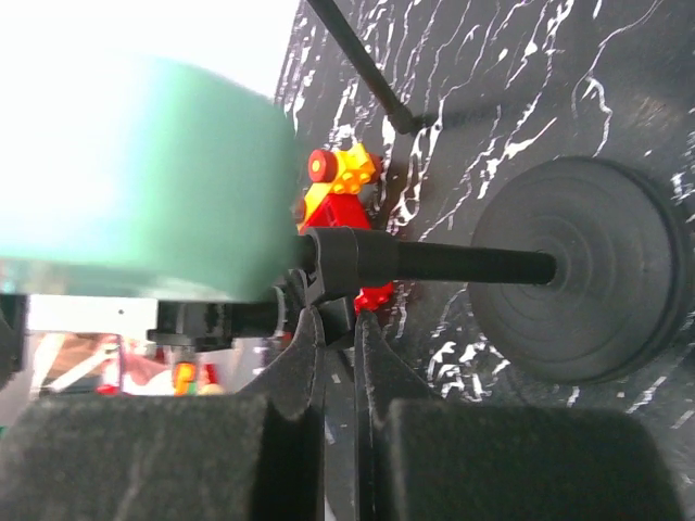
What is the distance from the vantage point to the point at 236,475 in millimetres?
30

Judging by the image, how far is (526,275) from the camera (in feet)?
0.64

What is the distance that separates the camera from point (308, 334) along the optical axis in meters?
0.12

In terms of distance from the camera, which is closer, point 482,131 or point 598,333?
point 598,333

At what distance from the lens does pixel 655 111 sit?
0.626 ft

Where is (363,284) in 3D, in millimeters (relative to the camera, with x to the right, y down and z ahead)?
(5, 7, 143)

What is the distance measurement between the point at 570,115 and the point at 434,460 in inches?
9.63

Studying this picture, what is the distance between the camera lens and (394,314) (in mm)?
345

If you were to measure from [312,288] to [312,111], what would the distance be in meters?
0.42

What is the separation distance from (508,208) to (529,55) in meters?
0.10

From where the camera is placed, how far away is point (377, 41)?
39.6cm

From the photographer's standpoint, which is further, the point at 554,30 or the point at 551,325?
the point at 554,30

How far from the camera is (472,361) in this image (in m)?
0.27

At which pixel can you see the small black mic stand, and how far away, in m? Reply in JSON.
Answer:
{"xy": [576, 266], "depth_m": 0.198}

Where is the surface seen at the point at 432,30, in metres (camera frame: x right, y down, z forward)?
(0.066, -0.182, 0.329)

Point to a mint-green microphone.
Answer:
[141, 179]

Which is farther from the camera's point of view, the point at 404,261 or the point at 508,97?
the point at 508,97

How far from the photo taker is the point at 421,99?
0.34 metres

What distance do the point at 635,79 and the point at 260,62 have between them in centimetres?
55.6
